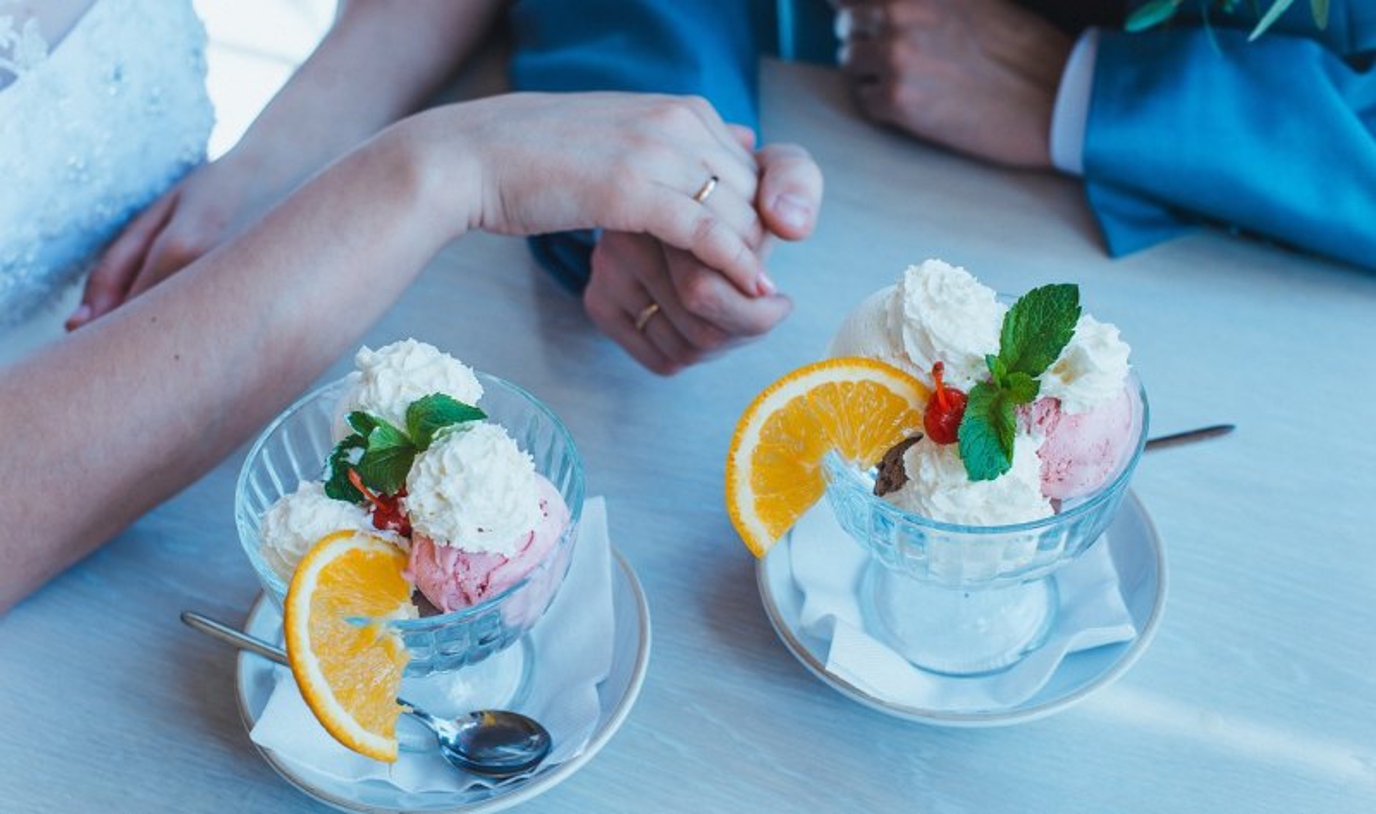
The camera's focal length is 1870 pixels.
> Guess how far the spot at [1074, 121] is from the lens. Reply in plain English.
The distance from the camera to the spot at [1074, 121] is 85.5 centimetres.
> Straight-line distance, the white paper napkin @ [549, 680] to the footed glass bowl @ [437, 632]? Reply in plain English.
The distance of the white paper napkin @ [549, 680] from the footed glass bowl @ [437, 632] is about 6.4 centimetres.
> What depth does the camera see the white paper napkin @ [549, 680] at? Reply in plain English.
Measured from the camera, the white paper napkin @ [549, 680] is 66.6 centimetres away.
